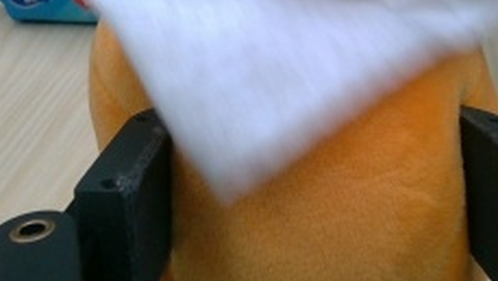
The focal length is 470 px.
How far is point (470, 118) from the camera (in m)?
0.091
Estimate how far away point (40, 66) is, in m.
0.281
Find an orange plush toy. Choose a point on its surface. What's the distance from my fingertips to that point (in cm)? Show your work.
Where the fingertips would meet: pixel (312, 138), depth ~ 11.4 cm
Orange plush toy: pixel (322, 260), depth ~ 7.8 cm
Forward = object depth - fingertip depth = 7.8 - 11.4 = -3.6 cm
Right of the fingertips ~ -0.1 cm
Down from the fingertips ~ 1.8 cm
Total distance = sqrt(forward**2 + right**2 + down**2) = sqrt((-3.6)**2 + (-0.1)**2 + 1.8**2) = 4.0 cm
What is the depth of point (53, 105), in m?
0.255
